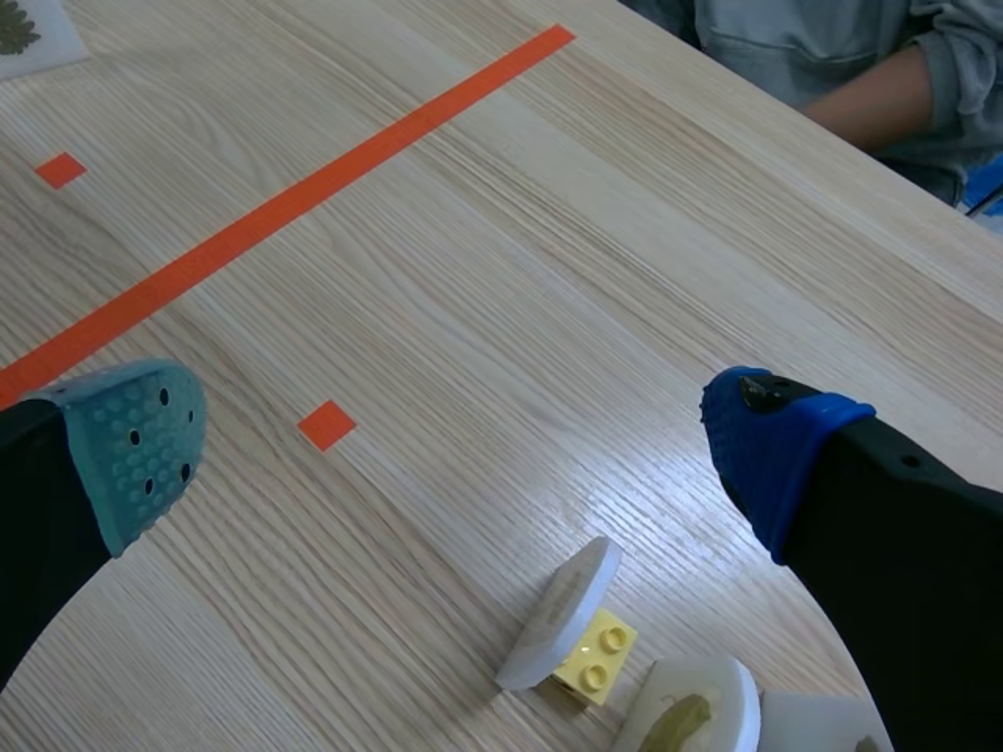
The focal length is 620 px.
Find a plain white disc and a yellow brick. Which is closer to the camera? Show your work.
Plain white disc: at (557, 616), depth ≈ 20.1 cm
Yellow brick: at (594, 655), depth ≈ 23.8 cm
Compare the depths: 20.1 < 23.8
Closer to the camera: plain white disc
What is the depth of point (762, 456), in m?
0.095
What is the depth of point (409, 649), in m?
0.249
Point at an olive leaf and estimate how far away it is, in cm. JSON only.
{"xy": [690, 726], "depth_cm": 19.7}
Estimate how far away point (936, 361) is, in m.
0.352
